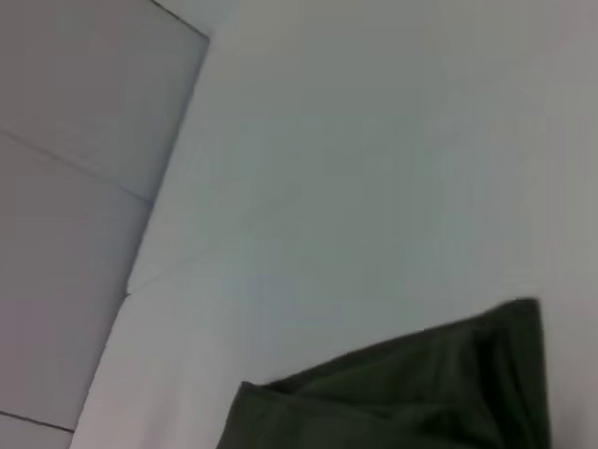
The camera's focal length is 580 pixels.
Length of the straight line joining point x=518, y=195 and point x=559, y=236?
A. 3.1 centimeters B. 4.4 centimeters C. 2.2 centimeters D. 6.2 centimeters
B
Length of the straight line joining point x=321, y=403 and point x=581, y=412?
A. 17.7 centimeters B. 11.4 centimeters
A
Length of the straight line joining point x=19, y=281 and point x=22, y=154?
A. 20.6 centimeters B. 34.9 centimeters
A
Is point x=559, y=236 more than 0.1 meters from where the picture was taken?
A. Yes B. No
A
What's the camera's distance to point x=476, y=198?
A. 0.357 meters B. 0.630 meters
A
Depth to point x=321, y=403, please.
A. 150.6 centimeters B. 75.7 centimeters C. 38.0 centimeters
C
